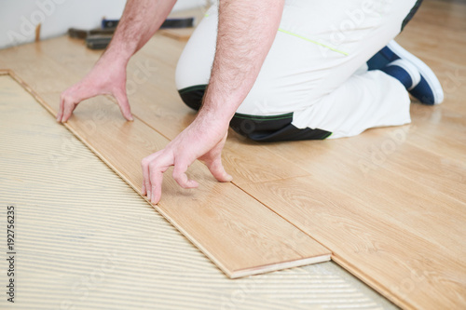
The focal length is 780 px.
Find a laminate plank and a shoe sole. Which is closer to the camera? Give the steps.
Laminate plank: at (198, 208), depth ≈ 146.3 cm
Shoe sole: at (421, 70), depth ≈ 208.7 cm
Compare the depths: 146.3 < 208.7
Closer: laminate plank
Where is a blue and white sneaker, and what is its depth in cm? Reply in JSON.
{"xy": [426, 74], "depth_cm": 209.7}
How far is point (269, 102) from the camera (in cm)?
175.6
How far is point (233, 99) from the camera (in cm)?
145.1
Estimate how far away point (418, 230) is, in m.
1.448
